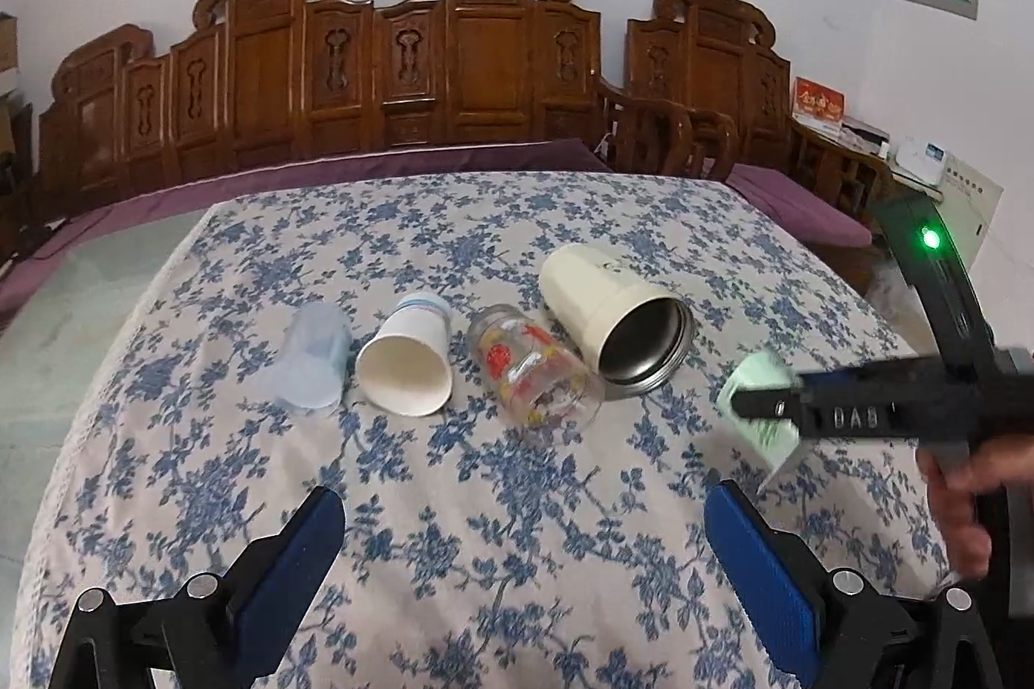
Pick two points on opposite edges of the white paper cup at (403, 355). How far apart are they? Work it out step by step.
True span ≈ 6.7 cm
Opposite edges: (357, 355), (449, 355)
Apparent span = 449 − 357 = 92 px
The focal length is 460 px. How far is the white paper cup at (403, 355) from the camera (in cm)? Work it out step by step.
Distance from the camera = focal length × true span / apparent span = 460 × 6.7 / 92 = 33.5 cm
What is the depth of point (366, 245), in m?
0.537
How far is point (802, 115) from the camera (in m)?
1.411
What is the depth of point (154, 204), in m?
0.989
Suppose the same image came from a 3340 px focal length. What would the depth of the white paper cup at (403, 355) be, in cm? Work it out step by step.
Distance from the camera = focal length × true span / apparent span = 3340 × 6.7 / 92 = 243.2 cm
